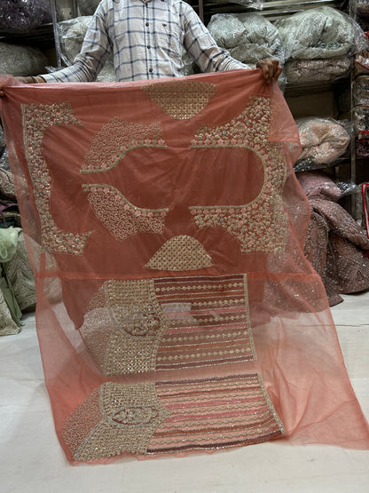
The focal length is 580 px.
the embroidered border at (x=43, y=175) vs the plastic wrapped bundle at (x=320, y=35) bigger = embroidered border
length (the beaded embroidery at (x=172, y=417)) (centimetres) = 72
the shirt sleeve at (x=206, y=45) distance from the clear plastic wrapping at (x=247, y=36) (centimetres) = 65
